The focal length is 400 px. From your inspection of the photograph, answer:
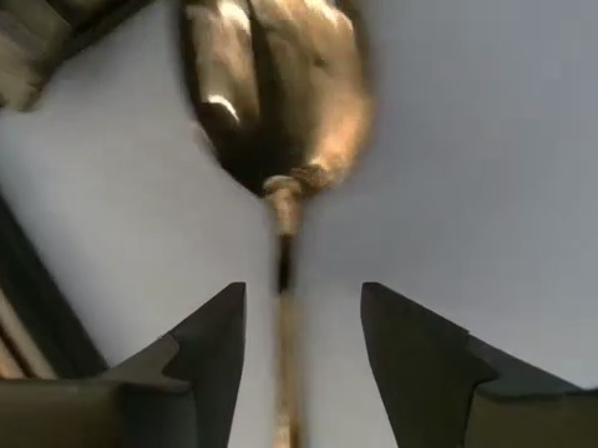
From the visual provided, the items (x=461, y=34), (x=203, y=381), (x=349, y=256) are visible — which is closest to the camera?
(x=203, y=381)

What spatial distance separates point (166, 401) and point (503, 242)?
0.285ft

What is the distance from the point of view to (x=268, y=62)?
3.49 inches

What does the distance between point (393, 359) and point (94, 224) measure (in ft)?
0.307

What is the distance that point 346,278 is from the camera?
0.111 m

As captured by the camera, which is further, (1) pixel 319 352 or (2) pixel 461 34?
(1) pixel 319 352

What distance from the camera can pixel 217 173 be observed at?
0.354 ft

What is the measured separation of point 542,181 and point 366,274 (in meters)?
0.046

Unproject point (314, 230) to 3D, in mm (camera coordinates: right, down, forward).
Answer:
(4, 2, 109)

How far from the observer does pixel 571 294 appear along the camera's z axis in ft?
0.335

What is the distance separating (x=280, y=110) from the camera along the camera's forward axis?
0.092 metres

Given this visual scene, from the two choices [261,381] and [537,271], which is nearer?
[537,271]

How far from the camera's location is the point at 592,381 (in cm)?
10.8

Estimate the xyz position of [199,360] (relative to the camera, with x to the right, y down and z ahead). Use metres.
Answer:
(-0.016, 0.022, 0.062)

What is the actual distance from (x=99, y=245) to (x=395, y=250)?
89mm

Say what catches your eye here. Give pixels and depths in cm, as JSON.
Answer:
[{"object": "dark bronze-looking spoon", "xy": [280, 112], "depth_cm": 9.2}]

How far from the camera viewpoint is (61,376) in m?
0.123

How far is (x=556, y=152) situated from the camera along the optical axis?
0.093 m
